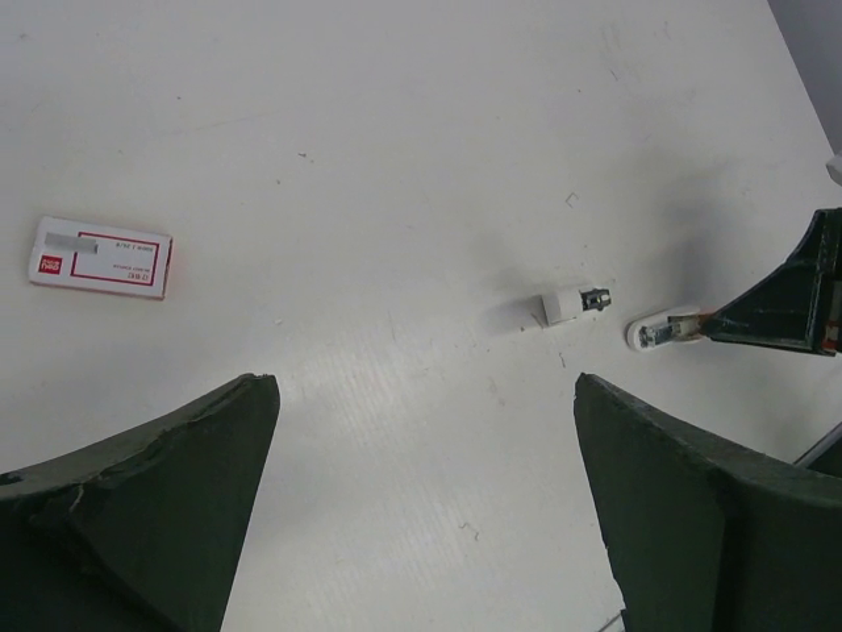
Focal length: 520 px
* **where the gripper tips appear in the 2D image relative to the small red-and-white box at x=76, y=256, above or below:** below
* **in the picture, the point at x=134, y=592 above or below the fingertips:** below
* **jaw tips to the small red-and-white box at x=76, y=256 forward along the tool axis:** 0.130 metres
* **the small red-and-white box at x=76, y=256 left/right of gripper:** left
